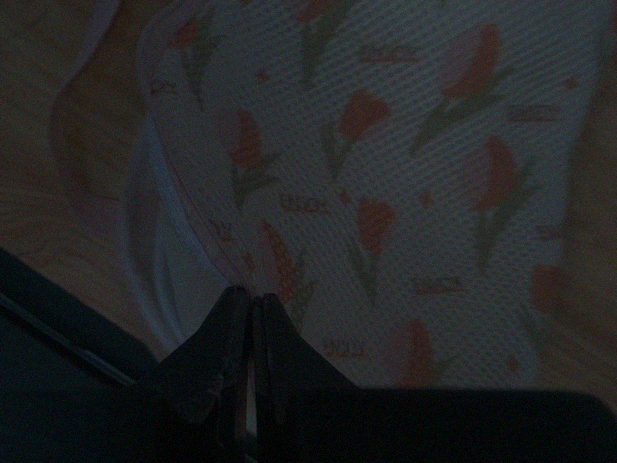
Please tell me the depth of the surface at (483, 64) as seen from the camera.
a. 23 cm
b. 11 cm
a
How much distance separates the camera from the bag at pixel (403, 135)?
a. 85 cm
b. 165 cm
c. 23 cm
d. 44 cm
c
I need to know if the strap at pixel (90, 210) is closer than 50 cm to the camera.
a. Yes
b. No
a
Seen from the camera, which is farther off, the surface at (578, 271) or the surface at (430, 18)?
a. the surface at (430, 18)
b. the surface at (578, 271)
b
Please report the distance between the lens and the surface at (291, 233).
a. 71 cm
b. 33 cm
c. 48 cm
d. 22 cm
d
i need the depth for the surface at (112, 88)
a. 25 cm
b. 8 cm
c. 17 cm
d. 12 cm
a
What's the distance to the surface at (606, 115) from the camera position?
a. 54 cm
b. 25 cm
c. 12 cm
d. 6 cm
b
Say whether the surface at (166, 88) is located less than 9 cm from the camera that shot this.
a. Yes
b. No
b
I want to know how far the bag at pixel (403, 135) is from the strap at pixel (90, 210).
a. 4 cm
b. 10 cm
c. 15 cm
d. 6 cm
c
